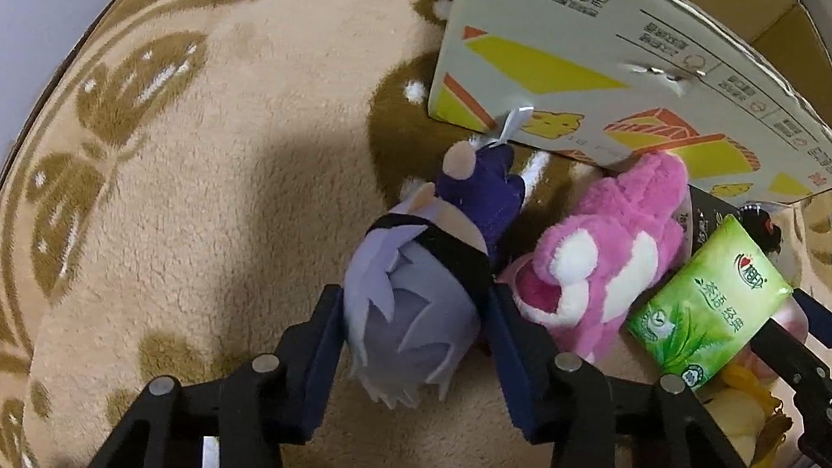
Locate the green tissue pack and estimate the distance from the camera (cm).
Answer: 710,317, 11.6 centimetres
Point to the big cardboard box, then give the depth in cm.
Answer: 598,52, 9.5 centimetres
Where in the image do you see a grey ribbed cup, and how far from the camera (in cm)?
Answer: no grey ribbed cup visible
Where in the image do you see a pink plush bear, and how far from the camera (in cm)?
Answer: 604,264, 11.4 centimetres
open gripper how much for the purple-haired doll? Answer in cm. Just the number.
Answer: 4.3
